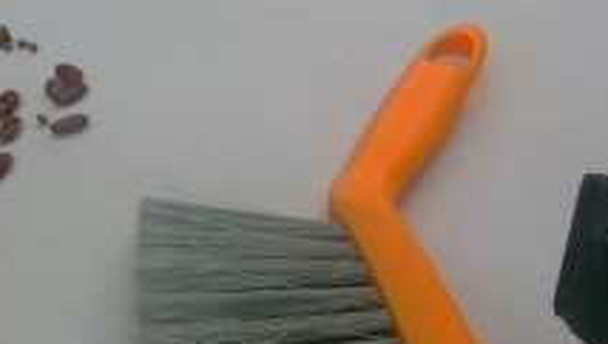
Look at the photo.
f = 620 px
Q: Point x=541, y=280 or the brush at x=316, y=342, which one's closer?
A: Going with the brush at x=316, y=342.
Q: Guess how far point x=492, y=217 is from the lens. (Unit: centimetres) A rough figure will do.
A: The camera is 20 centimetres from point x=492, y=217.
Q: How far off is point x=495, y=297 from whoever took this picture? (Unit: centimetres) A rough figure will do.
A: Roughly 18 centimetres from the viewpoint.
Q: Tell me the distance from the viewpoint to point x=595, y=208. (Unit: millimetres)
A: Somewhere near 84 millimetres.
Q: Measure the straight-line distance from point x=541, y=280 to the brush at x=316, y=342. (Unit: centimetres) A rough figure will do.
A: Somewhere around 7 centimetres.
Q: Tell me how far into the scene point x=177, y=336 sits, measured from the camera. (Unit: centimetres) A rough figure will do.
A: Close to 15 centimetres.
